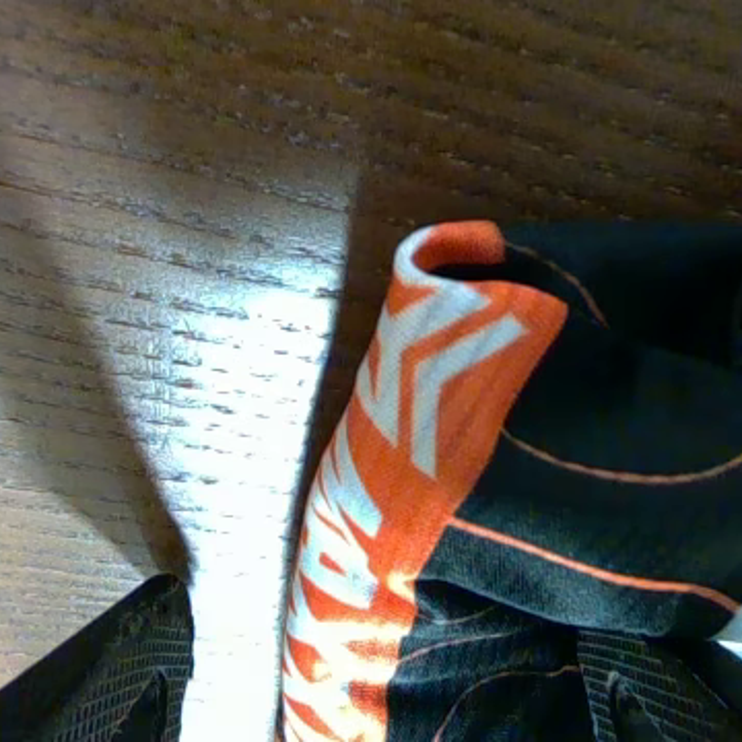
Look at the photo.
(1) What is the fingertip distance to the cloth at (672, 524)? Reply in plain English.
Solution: Estimated at 4.7 centimetres.
